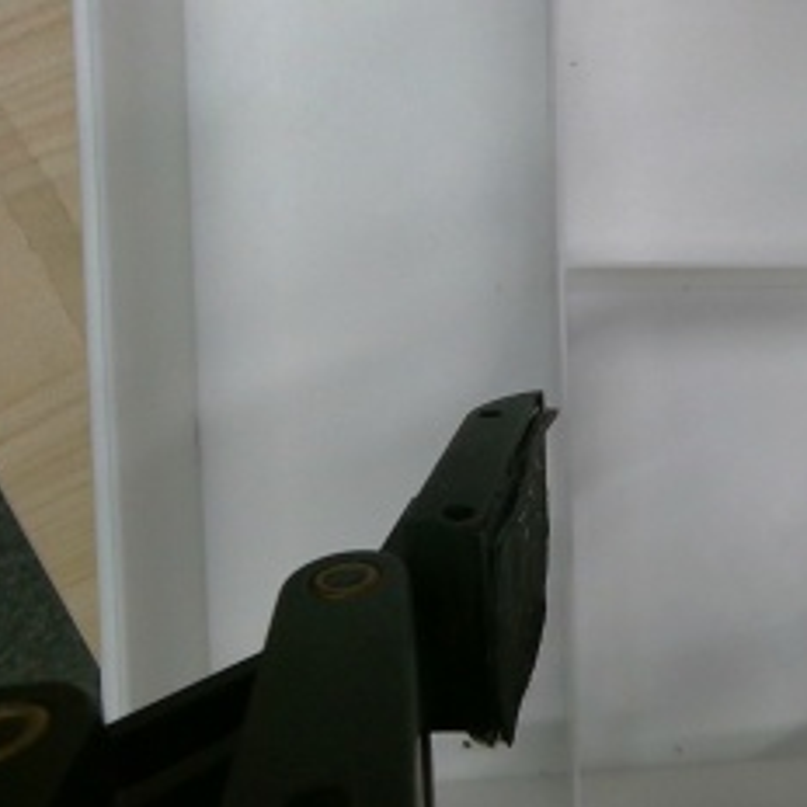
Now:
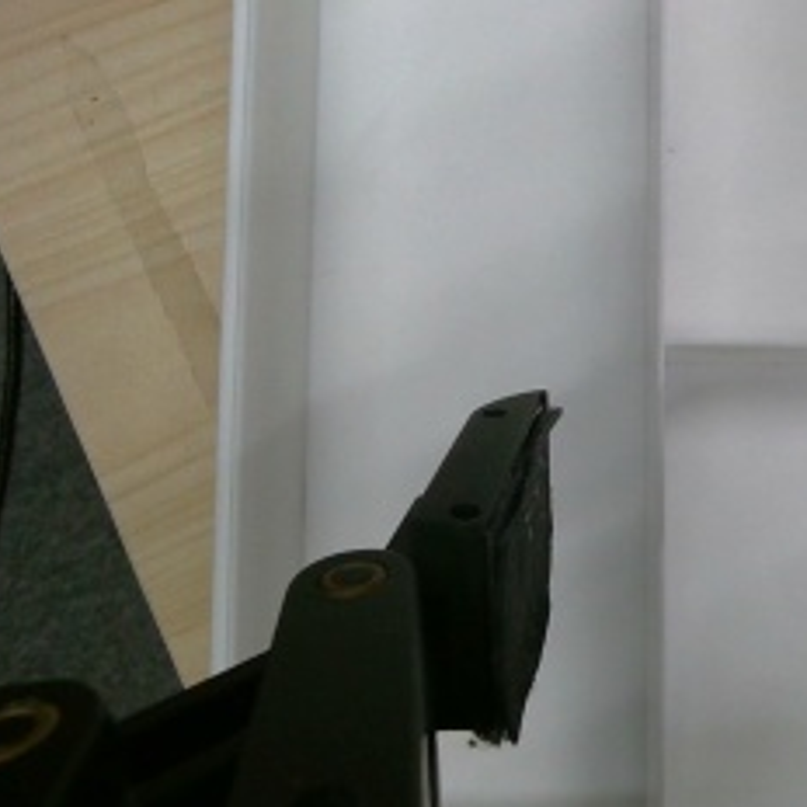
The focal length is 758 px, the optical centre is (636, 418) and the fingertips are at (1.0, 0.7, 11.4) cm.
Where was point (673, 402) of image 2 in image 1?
[578, 329]
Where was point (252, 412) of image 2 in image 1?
[125, 371]
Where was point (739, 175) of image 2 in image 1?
[644, 89]
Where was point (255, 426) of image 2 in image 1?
[131, 385]
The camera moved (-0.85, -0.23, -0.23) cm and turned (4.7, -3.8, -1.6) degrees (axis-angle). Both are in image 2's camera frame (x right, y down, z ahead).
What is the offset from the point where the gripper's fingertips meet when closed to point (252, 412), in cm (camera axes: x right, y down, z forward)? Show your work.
Same point in image 1: (125, 371)
Lens distortion: small
Corrected for the turn = (125, 371) rotated by (-4.7, 3.8, 1.6) degrees = (197, 421)
Disparity in x = 197 - 252 = -55 px
Pixels from centre = 197 - 636 = -439 px
Depth = (focal length × move right - pixels from centre × move ahead) / disparity = (758 × (-0.85) - (-439) × (-0.23)) / (-55) = (-644.3 - 100.97) / (-55) = -745.27 / (-55) = 13.6 cm
Right of the camera = (x - centre x) × depth / focal length = (252 - 636) × 13.6 / 758 = -6.9 cm
Down from the camera = (y - centre y) × depth / focal length = (412 - 418) × 13.6 / 758 = -0.1 cm
Offset = (right, down, depth) - fingertips = (-6.9, -0.1, 13.6) - (1.0, 0.7, 11.4) = (-7.9, -0.8, 2.2) cm
If I closed now, would that point be between the fingertips? no
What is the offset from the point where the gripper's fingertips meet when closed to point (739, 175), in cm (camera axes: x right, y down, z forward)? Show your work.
Same point in image 1: (644, 89)
Lens distortion: small
Corrected for the turn = (644, 89) rotated by (-4.7, 3.8, 1.6) degrees = (701, 161)
Disparity in x = 701 - 739 = -38 px
Pixels from centre = 701 - 636 = 65 px
Depth = (focal length × move right - pixels from centre × move ahead) / disparity = (758 × (-0.85) - 65 × (-0.23)) / (-38) = (-644.3 - (-14.95)) / (-38) = -629.35 / (-38) = 16.6 cm
Right of the camera = (x - centre x) × depth / focal length = (739 - 636) × 16.6 / 758 = 2.3 cm
Down from the camera = (y - centre y) × depth / focal length = (175 - 418) × 16.6 / 758 = -5.3 cm
Offset = (right, down, depth) - fingertips = (2.3, -5.3, 16.6) - (1.0, 0.7, 11.4) = (1.3, -6.0, 5.2) cm
If I closed now, would that point be between the fingertips? no
